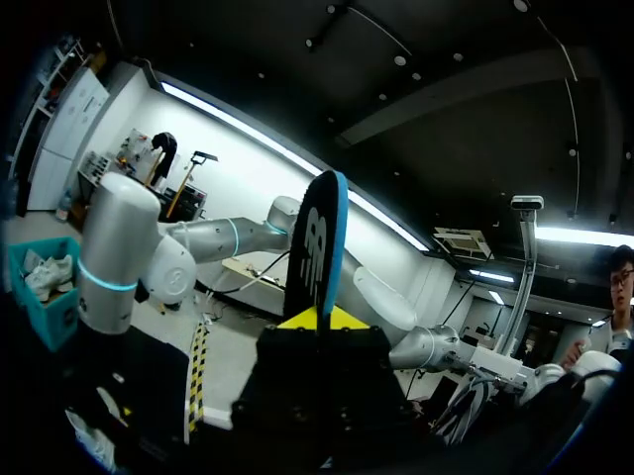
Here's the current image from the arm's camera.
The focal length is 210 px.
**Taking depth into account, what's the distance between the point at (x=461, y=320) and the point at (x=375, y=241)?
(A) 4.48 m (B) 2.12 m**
A

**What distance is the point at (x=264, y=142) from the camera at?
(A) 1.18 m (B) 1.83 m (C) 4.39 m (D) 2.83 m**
D

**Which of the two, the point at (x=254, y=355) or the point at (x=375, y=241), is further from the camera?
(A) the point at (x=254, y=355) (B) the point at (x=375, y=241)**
B

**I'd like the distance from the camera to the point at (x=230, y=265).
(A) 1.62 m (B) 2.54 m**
B

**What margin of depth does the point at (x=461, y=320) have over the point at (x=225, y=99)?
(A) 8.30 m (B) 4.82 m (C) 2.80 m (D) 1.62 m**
C

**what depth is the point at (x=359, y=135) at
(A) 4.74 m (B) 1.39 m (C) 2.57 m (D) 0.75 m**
C

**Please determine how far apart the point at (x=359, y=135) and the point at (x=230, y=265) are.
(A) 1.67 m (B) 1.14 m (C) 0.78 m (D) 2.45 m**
D

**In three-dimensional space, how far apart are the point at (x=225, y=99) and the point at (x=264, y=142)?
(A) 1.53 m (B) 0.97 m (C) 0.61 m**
B

